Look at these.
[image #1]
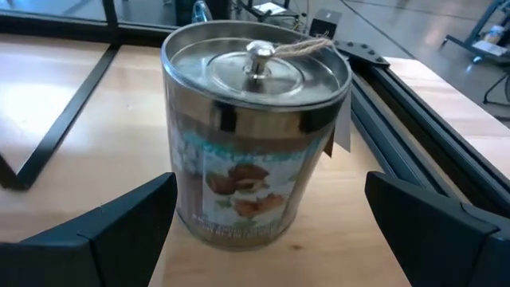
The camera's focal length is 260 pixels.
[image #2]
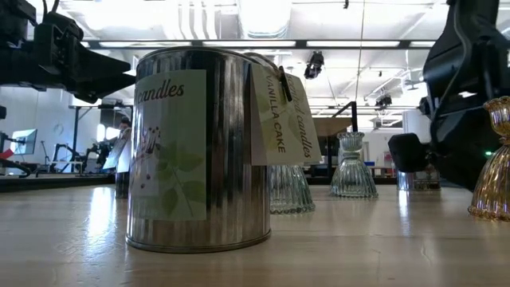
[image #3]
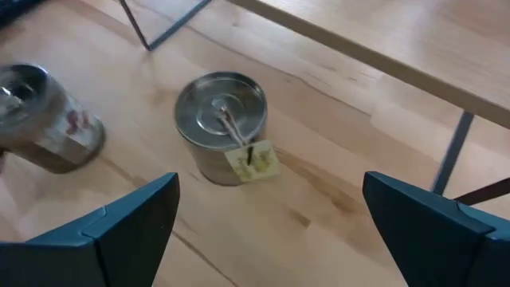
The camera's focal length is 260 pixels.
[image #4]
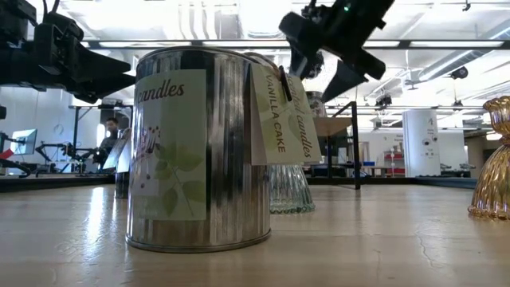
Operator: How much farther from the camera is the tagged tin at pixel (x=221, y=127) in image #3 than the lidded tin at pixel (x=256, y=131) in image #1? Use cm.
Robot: 11.7
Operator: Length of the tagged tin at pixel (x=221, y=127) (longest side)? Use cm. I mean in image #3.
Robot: 11.2
